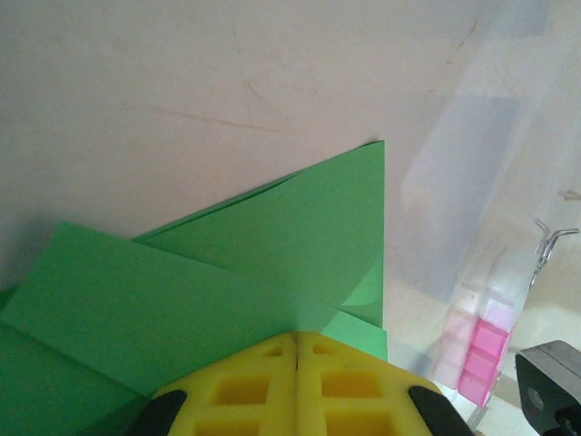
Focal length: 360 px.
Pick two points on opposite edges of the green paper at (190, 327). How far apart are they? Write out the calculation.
True size ~ 2.3 cm
Edge pixels: (175, 378), (210, 265)
Size in the image = sqrt((210 - 175)**2 + (378 - 265)**2) = 118 px
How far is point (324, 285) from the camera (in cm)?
9.5
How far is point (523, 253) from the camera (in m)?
0.276
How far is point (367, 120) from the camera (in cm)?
8.9
